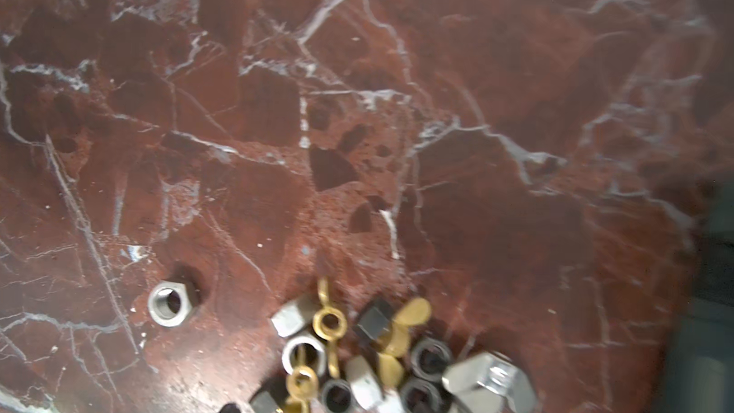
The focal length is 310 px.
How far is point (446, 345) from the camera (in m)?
0.160
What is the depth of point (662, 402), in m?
0.154
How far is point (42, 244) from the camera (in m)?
0.193
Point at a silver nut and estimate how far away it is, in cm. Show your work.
Position in the image: (172, 302)
Opposite edges: (147, 301), (196, 307)
Size in pixels = sqrt((196 - 147)^2 + (307 - 301)^2) = 49 px
True size: about 2.8 cm
Distance = focal length * true size / size in pixels = 310 * 2.8 / 49 = 17.7 cm
